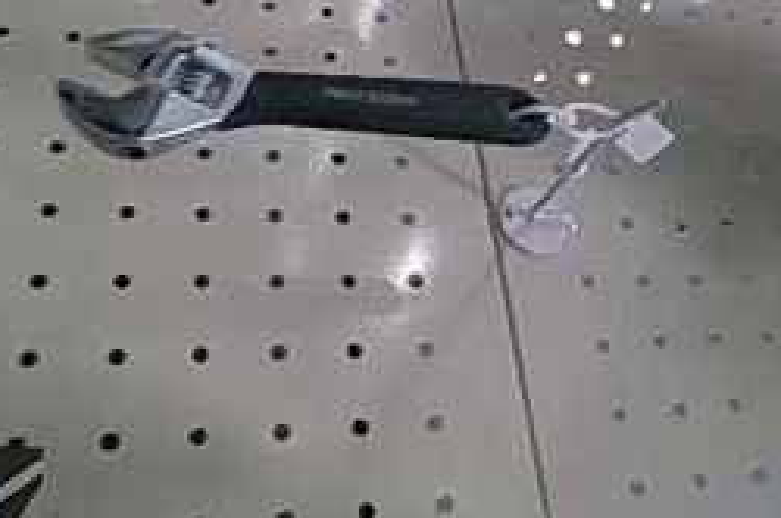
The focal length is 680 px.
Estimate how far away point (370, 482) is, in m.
0.24
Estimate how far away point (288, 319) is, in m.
0.26
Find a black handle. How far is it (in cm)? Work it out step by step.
Position in the image: (432, 110)
Opposite edges: (243, 100), (539, 116)
Size in pixels = √((539 - 243)² + (116 - 100)²) = 296 px
Physical size ≈ 9.6 cm
Distance from the camera = focal length × physical size / size in pixels = 680 × 9.6 / 296 = 22.1 cm
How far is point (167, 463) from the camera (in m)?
0.23
